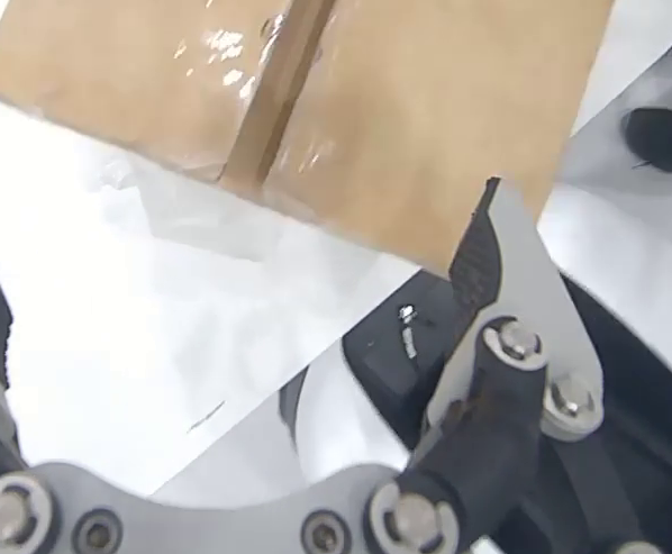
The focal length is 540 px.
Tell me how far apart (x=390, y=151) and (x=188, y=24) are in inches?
3.79

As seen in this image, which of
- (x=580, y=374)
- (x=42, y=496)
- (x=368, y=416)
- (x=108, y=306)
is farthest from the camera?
(x=368, y=416)

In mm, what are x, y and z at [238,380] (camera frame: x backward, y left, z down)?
(-402, 70, 74)

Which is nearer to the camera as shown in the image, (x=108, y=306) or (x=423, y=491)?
(x=423, y=491)

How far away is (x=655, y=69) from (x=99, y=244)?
1.18m

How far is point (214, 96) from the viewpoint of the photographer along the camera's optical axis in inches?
7.54

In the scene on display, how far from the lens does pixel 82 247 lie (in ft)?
1.18

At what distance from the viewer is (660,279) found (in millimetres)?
779

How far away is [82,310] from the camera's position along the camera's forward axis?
368 millimetres

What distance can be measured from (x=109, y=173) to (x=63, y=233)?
0.178ft

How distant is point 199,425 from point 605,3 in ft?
1.15

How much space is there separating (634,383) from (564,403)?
2.609 feet

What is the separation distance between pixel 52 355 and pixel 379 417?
1.537 ft

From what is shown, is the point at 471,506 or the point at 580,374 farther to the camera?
the point at 580,374

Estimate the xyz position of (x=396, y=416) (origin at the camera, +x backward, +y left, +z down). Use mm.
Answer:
(-783, -74, 178)

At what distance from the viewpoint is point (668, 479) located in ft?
2.47

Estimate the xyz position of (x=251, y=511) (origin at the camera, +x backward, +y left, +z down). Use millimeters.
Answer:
(-67, 10, 27)

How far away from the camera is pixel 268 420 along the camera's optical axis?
103.4 cm

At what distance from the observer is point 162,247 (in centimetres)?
37.3

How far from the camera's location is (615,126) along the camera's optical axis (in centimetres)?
113.4

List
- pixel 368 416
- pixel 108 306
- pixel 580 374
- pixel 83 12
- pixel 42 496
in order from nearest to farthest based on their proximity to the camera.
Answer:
pixel 42 496 → pixel 580 374 → pixel 83 12 → pixel 108 306 → pixel 368 416

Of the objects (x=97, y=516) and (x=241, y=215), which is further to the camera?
(x=241, y=215)

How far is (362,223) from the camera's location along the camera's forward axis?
0.23 m
